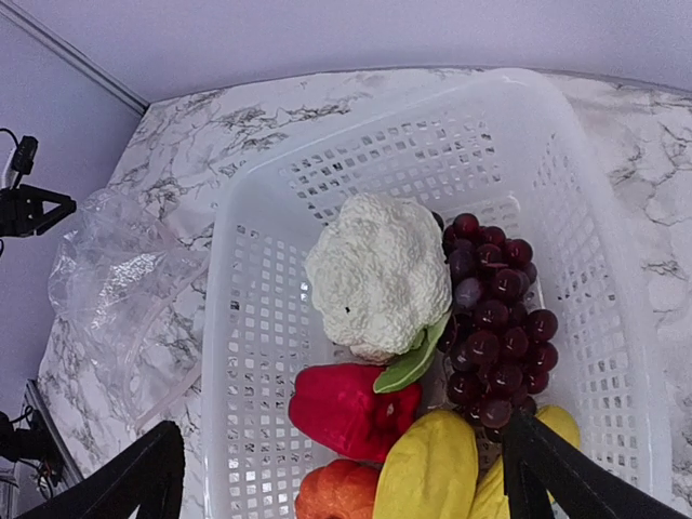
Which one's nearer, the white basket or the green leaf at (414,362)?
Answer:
the green leaf
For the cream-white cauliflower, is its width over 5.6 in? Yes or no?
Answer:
no
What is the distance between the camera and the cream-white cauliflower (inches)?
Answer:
about 8.5 in
